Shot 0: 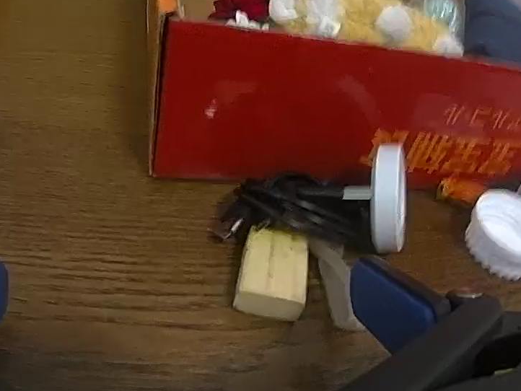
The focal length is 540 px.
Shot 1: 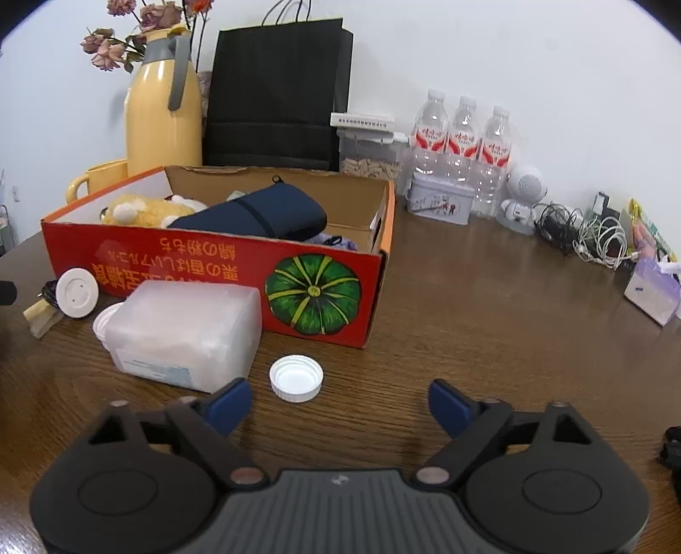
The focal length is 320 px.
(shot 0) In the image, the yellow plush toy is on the right.
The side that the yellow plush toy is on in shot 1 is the left.
